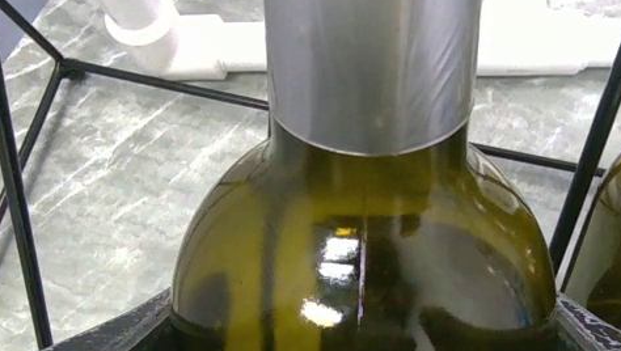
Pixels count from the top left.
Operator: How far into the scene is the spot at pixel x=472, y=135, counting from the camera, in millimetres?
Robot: Approximately 303 mm
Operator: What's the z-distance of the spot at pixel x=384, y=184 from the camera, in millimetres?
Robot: Approximately 75 mm
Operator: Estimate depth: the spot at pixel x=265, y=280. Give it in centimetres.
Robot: Approximately 8.2 cm
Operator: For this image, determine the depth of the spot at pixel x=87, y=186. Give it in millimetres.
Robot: Approximately 324 mm
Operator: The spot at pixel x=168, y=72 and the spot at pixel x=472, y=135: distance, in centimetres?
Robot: Approximately 16.5 cm
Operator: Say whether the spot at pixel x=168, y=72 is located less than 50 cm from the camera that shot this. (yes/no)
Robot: Yes
